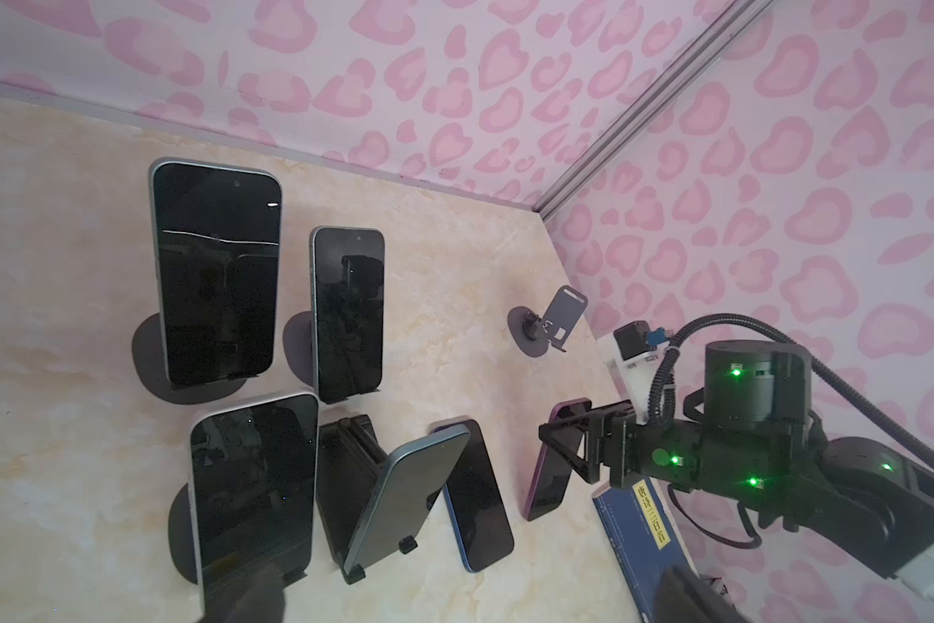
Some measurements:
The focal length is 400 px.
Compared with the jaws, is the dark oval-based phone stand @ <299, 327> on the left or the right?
left
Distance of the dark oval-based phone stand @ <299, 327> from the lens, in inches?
16.1 in
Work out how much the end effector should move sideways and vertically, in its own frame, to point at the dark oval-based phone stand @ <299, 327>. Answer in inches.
left: 6.6 in and down: 2.7 in
